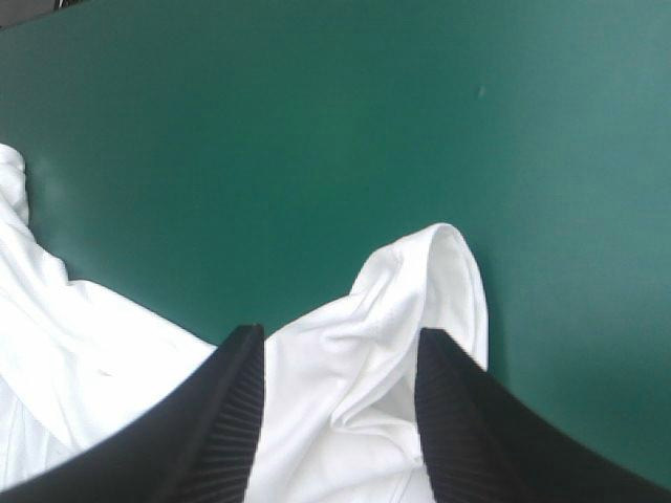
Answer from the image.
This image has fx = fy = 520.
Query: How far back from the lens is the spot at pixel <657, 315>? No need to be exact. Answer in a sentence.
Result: It's roughly 8 inches from the lens.
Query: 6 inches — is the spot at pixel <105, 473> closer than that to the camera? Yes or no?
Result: Yes.
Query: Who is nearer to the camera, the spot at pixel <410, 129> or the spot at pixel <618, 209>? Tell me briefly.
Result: The spot at pixel <618, 209>, I think.
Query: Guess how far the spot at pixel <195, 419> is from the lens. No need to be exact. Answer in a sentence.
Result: The camera is 3 inches from the spot at pixel <195, 419>.
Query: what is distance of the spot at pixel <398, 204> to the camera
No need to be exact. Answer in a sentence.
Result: The camera is 11 inches from the spot at pixel <398, 204>.
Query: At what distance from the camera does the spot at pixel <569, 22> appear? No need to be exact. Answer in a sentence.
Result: Its depth is about 10 inches.
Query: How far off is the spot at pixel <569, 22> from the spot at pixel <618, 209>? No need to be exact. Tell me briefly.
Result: Best guess: 4 inches.
